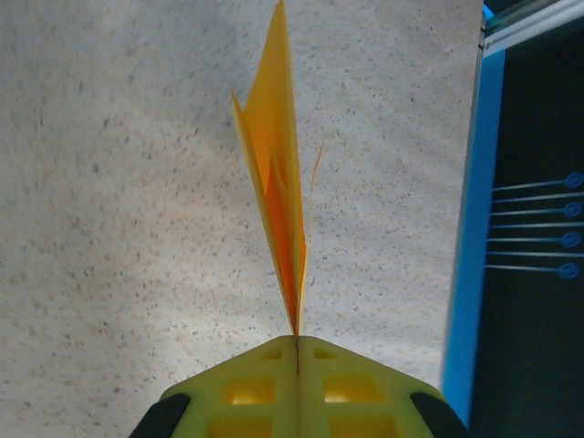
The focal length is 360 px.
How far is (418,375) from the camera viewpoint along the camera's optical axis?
1.296 feet

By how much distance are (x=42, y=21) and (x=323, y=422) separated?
27.5 centimetres

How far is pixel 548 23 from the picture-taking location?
1.661 feet

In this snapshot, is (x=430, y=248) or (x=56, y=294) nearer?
(x=56, y=294)

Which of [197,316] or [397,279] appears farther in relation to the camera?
[397,279]

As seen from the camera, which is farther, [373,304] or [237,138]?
[373,304]

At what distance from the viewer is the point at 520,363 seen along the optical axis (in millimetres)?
429

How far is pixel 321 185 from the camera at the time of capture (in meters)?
0.332

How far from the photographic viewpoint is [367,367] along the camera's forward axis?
0.073m

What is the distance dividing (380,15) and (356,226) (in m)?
0.239

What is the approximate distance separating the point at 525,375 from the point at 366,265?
0.256 meters

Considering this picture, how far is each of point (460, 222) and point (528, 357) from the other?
179mm

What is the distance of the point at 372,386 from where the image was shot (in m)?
0.069

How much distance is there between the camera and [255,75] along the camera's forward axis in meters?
0.298

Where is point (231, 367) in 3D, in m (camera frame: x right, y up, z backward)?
(-0.013, -0.030, -0.074)

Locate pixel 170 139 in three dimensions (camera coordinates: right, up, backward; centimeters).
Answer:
(-8.9, 6.0, -25.7)

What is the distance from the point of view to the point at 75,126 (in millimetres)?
224

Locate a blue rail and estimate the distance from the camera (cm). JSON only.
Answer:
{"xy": [466, 227], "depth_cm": 47.7}
